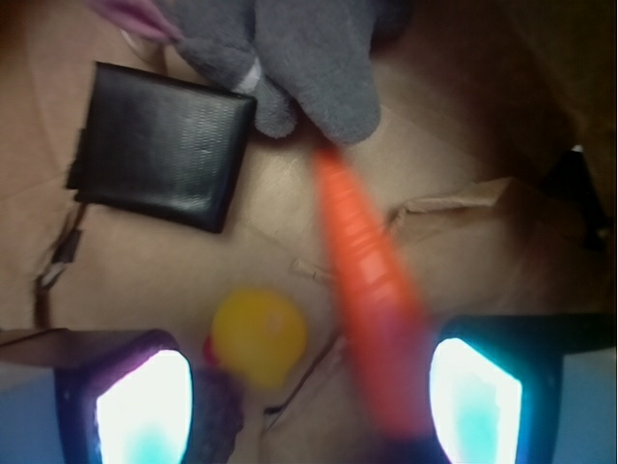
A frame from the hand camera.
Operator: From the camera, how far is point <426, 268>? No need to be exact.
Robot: 132 mm
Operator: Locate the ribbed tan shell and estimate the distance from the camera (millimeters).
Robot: Not in the image
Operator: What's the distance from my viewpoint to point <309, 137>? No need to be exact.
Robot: 131 mm
